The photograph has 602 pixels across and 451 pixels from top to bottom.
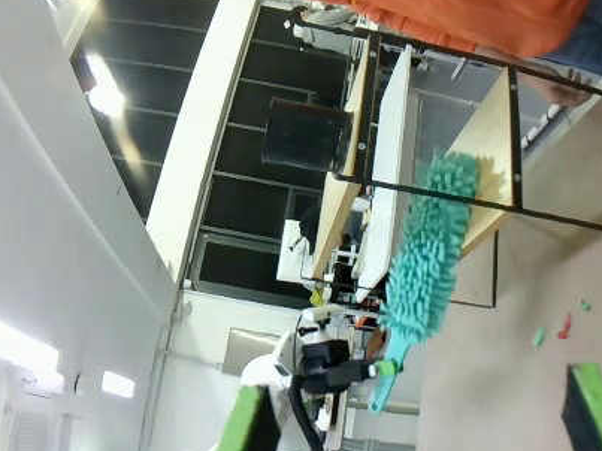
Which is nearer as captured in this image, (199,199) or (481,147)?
(481,147)

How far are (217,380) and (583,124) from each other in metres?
4.563

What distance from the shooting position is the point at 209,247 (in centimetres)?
485.3

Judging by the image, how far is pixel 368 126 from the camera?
1.847ft

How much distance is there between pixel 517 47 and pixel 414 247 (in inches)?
13.77

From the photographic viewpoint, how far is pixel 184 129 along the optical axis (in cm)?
476.4

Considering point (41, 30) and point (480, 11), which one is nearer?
point (480, 11)

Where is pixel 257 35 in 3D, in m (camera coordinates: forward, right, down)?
(5.030, -0.436, -1.831)

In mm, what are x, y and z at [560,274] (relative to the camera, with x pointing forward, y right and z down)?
(730, 378, 70)

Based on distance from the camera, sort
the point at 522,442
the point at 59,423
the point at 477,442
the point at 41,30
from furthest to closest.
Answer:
the point at 59,423
the point at 41,30
the point at 477,442
the point at 522,442

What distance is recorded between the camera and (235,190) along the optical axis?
4.897 m

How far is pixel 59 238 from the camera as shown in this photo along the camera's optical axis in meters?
2.986

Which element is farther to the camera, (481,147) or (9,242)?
(9,242)

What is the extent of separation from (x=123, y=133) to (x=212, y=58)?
42.00 inches

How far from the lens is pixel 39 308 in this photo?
2844mm

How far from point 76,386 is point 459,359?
2.970m

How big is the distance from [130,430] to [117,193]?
220.5 cm

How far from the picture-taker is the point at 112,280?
12.629 ft

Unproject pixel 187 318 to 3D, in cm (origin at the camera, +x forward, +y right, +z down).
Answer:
(490.0, -105.3, 85.2)

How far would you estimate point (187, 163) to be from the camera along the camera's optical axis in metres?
4.731

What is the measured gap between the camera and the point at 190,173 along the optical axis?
15.487 feet

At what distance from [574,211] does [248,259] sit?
4.232 metres

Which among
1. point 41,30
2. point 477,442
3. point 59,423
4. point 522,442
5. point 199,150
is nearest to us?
point 522,442
